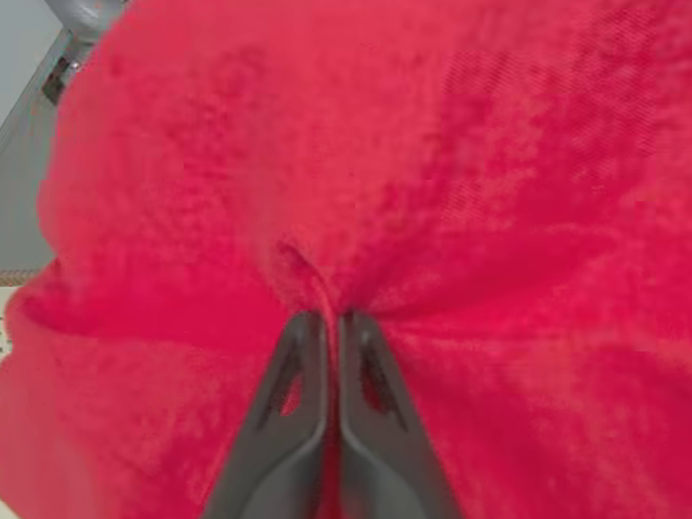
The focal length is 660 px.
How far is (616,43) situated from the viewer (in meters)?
0.10

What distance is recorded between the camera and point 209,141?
0.12 metres

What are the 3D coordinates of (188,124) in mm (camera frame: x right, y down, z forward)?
(-28, -24, 115)

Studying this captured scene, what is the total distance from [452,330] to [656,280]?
0.03m

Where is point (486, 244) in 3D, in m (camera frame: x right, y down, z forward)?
(0.022, -0.002, 0.106)

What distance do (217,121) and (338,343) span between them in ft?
0.15

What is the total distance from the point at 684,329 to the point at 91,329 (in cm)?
10.4

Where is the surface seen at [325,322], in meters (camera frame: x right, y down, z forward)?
(-0.003, 0.010, 0.105)

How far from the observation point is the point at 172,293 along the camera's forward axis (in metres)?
0.12

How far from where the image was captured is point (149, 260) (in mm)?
119

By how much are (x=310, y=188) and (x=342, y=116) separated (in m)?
0.01

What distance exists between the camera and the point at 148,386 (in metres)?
0.12

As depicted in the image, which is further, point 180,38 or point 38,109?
point 38,109

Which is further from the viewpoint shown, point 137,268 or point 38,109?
point 38,109

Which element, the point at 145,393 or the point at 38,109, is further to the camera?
the point at 38,109

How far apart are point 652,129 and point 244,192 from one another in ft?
0.22

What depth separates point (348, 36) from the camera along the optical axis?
0.11 meters

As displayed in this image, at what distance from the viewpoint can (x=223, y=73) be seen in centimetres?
11.4

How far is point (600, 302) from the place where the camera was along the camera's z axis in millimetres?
104

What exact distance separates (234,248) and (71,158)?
3.5 cm

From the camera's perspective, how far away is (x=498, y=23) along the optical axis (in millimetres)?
105
